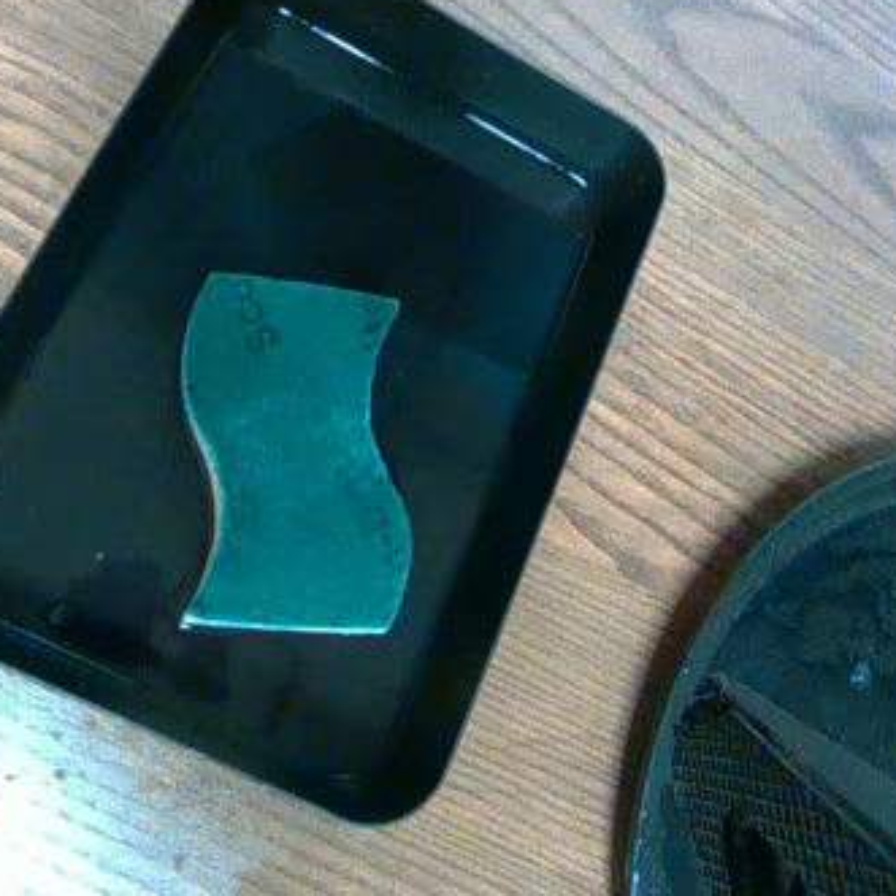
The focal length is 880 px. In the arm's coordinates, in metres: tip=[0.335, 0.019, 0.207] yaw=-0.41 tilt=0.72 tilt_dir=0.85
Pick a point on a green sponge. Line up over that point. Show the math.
Green sponge: at (282, 339)
Spot straight below the gripper: (168, 642)
Gap right in the image: about 0.029 m
Gap up in the image: about 0.098 m
Image right, in the arm's axes = (cos(yaw), sin(yaw)) = (cos(-0.41), sin(-0.41)) = (0.917, -0.399)
Image up, in the arm's axes = (-sin(yaw), cos(yaw)) = (0.399, 0.917)
Move = gap right * image right + gap up * image up = 0.029 * (0.917, -0.399) + 0.098 * (0.399, 0.917) = (0.066, 0.078) m
Target = tip + move = (0.335, 0.019) + (0.066, 0.078) = (0.401, 0.097) m
Length of the move = sqrt(0.066^2 + 0.078^2) = 0.102 m
Lined up already (within 0.02 m)? 0.102 >= 0.02, so no
